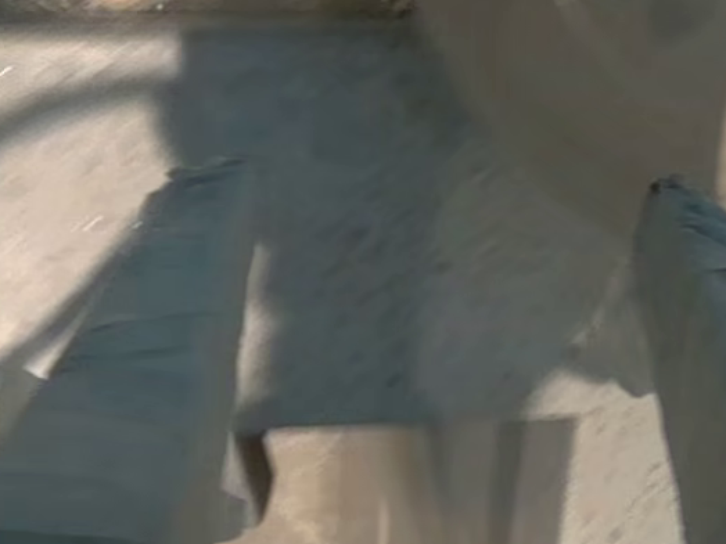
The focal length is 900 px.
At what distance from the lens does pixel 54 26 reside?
17.7 centimetres

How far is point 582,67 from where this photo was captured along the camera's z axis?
188 mm

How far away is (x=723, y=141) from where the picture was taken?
7.79 inches

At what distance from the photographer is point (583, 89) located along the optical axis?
7.41 inches

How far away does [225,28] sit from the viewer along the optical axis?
181 millimetres

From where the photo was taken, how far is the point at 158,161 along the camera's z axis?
0.615 ft
